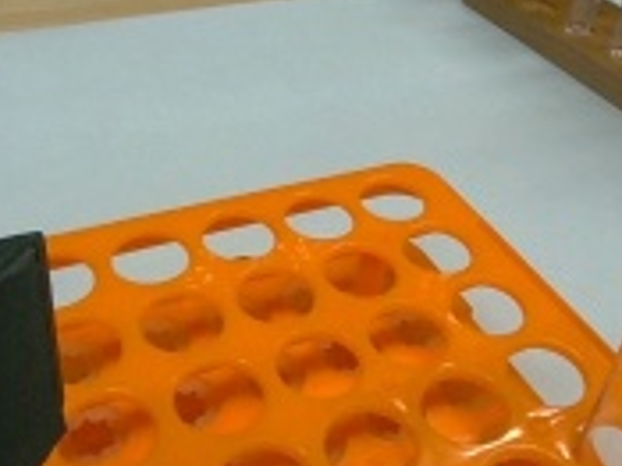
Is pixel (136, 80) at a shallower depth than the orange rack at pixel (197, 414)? no
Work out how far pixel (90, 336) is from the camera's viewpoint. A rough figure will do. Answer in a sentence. From the lens, pixel (90, 336) is about 169 mm away.
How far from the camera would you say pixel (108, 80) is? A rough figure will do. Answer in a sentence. In this image, the depth of pixel (108, 80) is roughly 344 mm.
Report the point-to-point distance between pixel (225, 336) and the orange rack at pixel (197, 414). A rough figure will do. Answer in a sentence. The distance of pixel (225, 336) from the orange rack at pixel (197, 414) is about 18 mm.
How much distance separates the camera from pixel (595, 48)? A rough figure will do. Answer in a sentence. In camera coordinates, pixel (595, 48) has a depth of 384 mm.
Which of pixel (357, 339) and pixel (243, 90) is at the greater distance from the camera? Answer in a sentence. Out of pixel (357, 339) and pixel (243, 90), the one further from the camera is pixel (243, 90).
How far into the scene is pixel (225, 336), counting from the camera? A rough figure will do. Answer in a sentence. The depth of pixel (225, 336) is 169 mm.
